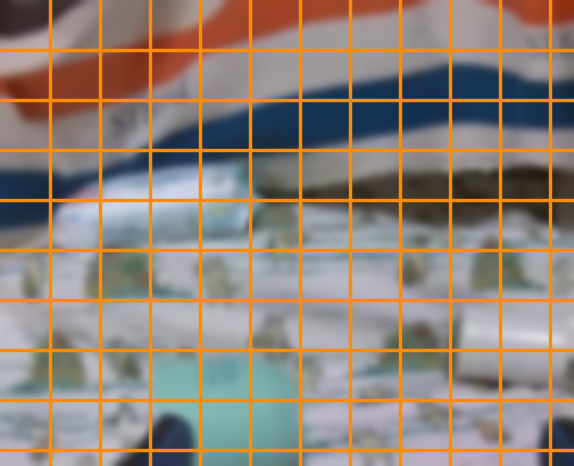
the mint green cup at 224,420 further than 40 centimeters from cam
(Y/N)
N
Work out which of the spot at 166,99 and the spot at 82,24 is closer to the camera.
the spot at 82,24
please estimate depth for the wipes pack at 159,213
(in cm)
approx. 37.8 centimeters
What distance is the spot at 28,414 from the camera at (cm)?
approx. 33.9 centimeters
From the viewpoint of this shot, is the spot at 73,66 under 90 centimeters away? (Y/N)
Y
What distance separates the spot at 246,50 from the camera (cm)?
approx. 42.8 centimeters
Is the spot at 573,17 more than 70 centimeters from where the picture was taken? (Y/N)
N
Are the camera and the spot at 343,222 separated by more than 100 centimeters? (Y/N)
N
